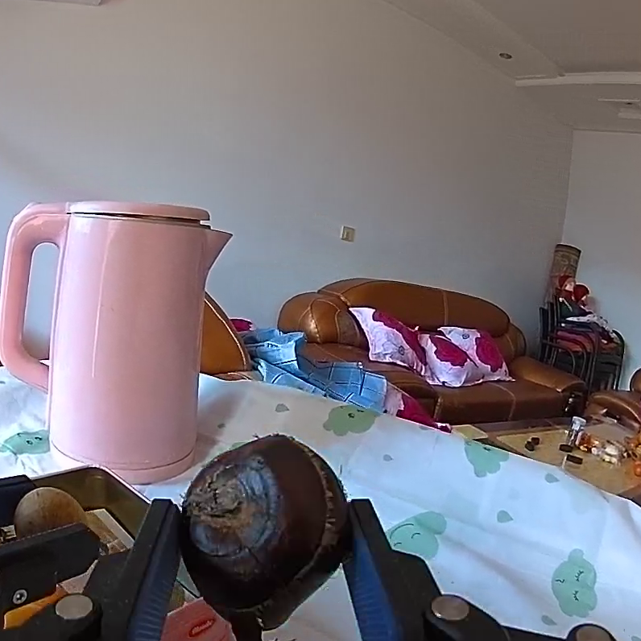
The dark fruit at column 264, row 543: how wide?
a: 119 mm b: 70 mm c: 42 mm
c
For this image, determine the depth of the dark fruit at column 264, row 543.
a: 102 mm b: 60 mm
a
